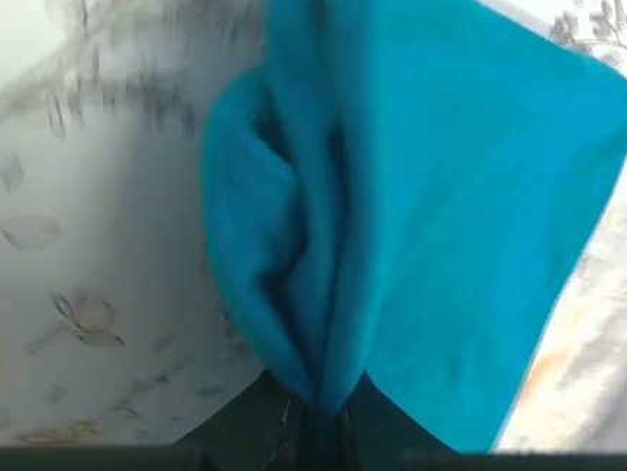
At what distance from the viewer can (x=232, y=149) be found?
10.8 centimetres

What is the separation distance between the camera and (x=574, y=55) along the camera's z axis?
19.7cm

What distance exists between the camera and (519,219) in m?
0.21

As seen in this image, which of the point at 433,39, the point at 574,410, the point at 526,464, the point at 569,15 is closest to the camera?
the point at 526,464

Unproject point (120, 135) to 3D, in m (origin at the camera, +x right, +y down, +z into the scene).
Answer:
(-0.034, -0.018, 0.103)

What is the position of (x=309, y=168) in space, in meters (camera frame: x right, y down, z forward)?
(-0.001, -0.012, 0.106)

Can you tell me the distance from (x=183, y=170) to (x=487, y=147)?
105mm

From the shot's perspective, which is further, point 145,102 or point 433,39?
point 433,39

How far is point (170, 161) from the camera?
0.11 m

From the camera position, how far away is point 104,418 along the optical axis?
12.8 cm

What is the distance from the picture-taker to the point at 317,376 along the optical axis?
0.10 m

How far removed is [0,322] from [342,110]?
7.3 cm

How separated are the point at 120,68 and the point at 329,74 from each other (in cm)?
3.7

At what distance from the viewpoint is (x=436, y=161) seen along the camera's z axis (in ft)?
0.54

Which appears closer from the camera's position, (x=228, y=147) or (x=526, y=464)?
(x=526, y=464)

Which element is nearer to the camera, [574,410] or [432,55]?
[432,55]

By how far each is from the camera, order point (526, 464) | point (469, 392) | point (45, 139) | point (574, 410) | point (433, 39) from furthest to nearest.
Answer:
point (574, 410) > point (469, 392) > point (433, 39) > point (45, 139) > point (526, 464)

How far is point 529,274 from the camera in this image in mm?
228

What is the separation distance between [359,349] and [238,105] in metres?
0.05

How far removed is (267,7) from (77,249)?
2.27 inches

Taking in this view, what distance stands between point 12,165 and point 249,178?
3.9cm

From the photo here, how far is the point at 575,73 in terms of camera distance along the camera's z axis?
200 millimetres

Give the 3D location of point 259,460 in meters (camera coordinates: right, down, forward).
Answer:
(-0.007, 0.029, 0.071)
